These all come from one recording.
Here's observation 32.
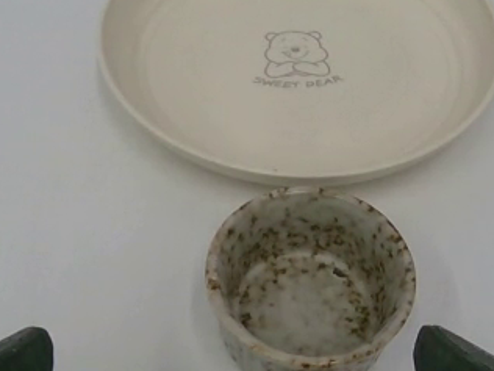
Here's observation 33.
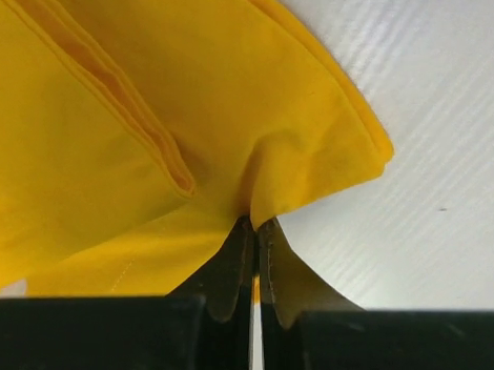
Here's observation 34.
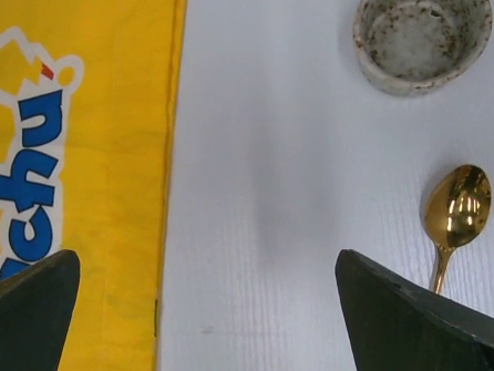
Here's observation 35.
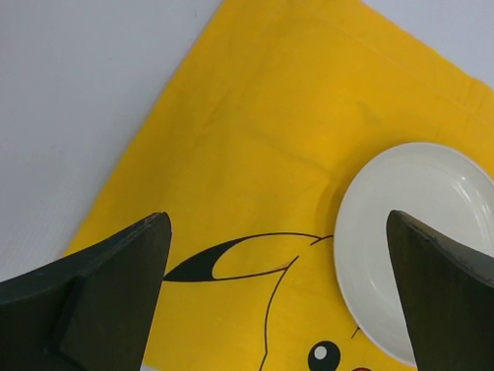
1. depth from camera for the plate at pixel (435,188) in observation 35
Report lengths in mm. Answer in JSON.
{"value_mm": 362}
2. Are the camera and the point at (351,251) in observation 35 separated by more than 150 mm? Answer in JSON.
{"value": true}
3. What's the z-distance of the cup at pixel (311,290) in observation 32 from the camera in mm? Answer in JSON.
{"value_mm": 240}
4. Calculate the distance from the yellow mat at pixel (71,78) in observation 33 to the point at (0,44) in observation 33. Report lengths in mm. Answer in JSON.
{"value_mm": 18}
